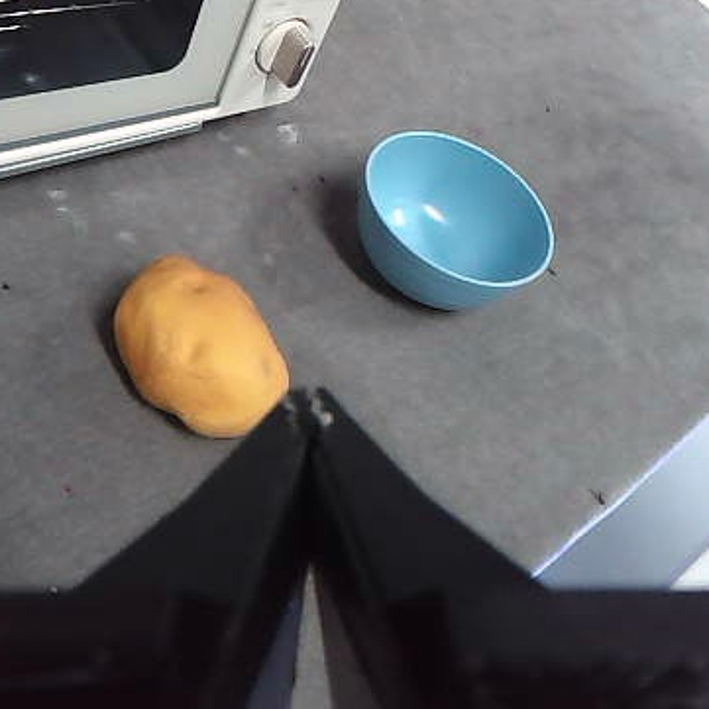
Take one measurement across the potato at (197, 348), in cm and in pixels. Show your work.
Actual size ~ 6.8 cm
Endpoints: (145, 401), (248, 298)
Size in pixels = sqrt((248 - 145)**2 + (401 - 298)**2) = 146 px
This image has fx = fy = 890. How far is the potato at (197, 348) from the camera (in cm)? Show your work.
Depth = focal length * actual size / size in pixels = 890 * 6.8 / 146 = 41.5 cm
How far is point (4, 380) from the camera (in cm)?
41.0
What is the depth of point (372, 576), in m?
0.080
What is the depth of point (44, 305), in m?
0.443
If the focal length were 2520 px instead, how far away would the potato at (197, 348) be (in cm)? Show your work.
Depth = focal length * actual size / size in pixels = 2520 * 6.8 / 146 = 117.4 cm
